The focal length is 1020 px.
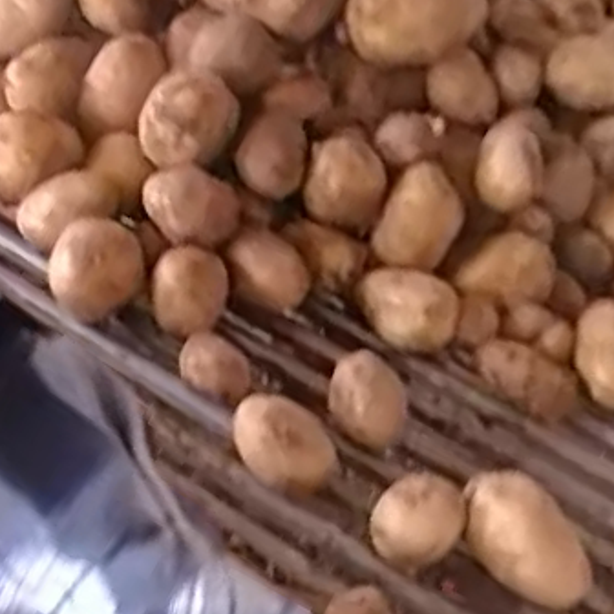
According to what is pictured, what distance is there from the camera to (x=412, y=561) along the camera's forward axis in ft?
1.87

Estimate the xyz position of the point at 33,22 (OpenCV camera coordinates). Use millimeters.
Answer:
(-217, -223, 826)

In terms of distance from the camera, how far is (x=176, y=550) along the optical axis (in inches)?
13.81

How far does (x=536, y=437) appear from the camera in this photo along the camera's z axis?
27.20 inches

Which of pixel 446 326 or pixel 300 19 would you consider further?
pixel 300 19

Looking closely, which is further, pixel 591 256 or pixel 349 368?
pixel 591 256

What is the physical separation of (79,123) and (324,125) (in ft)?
0.61

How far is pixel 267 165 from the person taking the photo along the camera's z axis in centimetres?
71.2

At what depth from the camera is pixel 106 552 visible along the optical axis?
34.5cm

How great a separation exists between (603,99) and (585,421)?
0.32m

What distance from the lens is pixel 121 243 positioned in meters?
0.66

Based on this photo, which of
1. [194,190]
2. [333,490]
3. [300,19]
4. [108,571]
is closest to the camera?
[108,571]

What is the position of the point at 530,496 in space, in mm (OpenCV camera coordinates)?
(127, 108, 586)

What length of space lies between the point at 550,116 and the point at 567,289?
0.551 feet

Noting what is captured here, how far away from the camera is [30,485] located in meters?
0.35

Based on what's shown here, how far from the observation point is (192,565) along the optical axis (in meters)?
0.35

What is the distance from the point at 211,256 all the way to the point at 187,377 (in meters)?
0.09

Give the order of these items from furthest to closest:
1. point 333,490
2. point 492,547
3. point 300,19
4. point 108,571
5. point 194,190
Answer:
point 300,19 > point 194,190 > point 333,490 > point 492,547 > point 108,571

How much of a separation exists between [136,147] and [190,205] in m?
0.09

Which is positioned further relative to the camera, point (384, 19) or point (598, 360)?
point (384, 19)

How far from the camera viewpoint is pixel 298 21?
31.14 inches

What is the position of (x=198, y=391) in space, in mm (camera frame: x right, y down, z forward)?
(-69, 54, 643)

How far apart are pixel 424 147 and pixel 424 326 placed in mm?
148
